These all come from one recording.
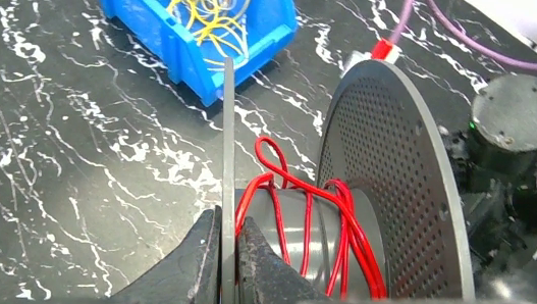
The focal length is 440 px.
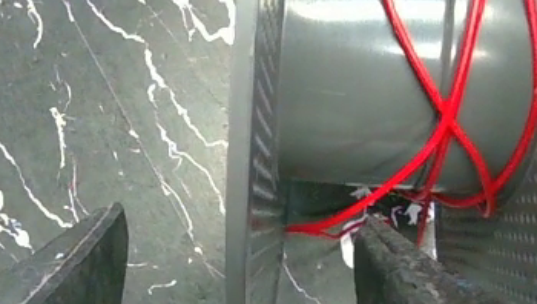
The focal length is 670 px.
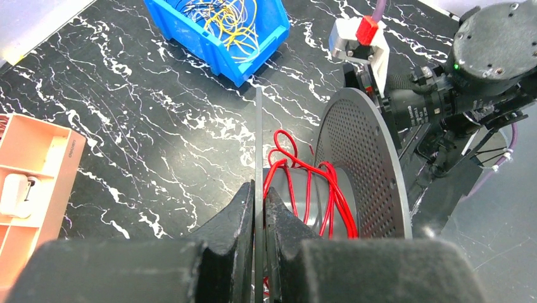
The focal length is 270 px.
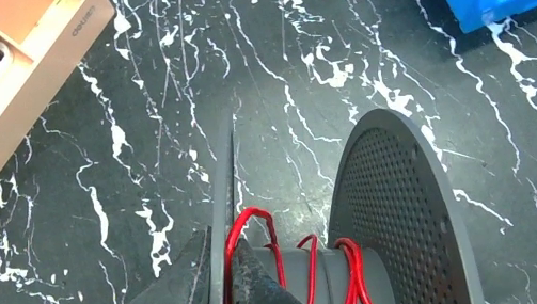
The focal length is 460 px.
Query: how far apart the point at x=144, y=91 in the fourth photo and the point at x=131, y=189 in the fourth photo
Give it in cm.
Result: Roughly 8.8 centimetres.
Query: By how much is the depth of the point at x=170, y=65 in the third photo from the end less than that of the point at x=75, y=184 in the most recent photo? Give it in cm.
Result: 8.3 centimetres.
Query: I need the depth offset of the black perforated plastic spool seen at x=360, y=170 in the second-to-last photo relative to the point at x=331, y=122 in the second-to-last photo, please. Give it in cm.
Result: Roughly -6.1 centimetres.
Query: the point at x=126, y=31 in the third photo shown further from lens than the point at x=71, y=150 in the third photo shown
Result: Yes.
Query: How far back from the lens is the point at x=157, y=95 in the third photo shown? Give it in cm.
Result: Roughly 52.8 centimetres.
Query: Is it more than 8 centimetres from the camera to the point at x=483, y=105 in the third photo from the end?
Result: Yes.
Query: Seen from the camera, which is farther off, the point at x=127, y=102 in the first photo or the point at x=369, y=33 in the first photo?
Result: The point at x=369, y=33 in the first photo.
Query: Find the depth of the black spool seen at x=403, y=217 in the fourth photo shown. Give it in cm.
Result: Roughly 15.8 centimetres.
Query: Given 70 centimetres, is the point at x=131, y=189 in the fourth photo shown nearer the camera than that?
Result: Yes.
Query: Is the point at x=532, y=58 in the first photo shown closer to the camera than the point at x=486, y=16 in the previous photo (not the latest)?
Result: No.
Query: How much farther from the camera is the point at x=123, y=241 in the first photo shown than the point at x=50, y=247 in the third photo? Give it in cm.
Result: 43.6 centimetres.
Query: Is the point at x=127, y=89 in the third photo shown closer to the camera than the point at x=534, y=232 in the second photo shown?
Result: No.
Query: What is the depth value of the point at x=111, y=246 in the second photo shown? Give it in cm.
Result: Roughly 13.1 centimetres.
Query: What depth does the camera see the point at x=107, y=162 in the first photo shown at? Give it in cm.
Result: Roughly 50.3 centimetres.
